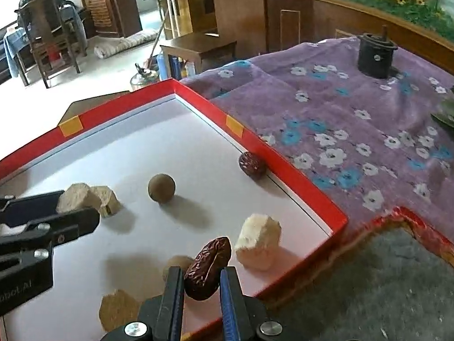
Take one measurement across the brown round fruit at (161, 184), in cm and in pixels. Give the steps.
True span ≈ 2.2 cm
Opposite edges: (161, 174), (161, 203)
Apparent span = 203 − 174 = 29 px
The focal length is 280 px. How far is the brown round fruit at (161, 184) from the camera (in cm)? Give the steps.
Depth = focal length × true span / apparent span = 280 × 2.2 / 29 = 21.2 cm
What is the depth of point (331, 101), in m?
0.299
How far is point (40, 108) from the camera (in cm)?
209.4
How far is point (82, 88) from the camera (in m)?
2.179
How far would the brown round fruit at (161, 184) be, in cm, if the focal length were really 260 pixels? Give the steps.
Depth = focal length × true span / apparent span = 260 × 2.2 / 29 = 19.7 cm
